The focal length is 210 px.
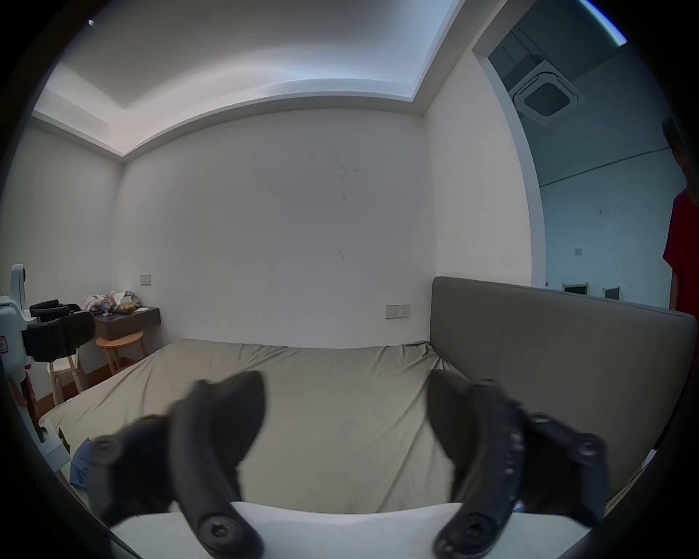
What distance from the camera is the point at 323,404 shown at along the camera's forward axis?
2.515 ft

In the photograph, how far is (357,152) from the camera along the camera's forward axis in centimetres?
132.5

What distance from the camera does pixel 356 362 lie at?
1170mm

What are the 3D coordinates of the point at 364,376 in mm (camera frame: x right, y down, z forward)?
(79, 508, 1006)

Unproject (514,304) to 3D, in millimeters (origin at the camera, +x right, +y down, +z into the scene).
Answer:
(605, 91, 597)

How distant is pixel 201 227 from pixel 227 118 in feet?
3.21

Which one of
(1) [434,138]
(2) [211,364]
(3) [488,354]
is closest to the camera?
(3) [488,354]

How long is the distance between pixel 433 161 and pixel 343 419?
5.559 feet

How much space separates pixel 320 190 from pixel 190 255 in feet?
3.69

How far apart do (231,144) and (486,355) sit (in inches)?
85.34

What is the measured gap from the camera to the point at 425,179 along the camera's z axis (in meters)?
1.36

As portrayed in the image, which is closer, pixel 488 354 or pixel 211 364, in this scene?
pixel 488 354

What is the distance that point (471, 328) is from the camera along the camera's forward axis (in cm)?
87.5

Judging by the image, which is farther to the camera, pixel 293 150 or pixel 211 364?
pixel 293 150

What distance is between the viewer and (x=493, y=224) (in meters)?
0.78

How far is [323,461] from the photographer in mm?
462

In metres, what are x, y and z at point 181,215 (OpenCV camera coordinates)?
(-1.374, -0.523, 1.269)

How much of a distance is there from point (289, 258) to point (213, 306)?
0.71 m

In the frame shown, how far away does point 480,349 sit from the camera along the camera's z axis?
31.14 inches

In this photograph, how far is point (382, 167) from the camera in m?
1.34

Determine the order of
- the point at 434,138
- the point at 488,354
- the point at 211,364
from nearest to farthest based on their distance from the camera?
1. the point at 488,354
2. the point at 211,364
3. the point at 434,138

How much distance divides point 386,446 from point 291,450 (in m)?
0.31

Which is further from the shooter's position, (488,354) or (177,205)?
(177,205)
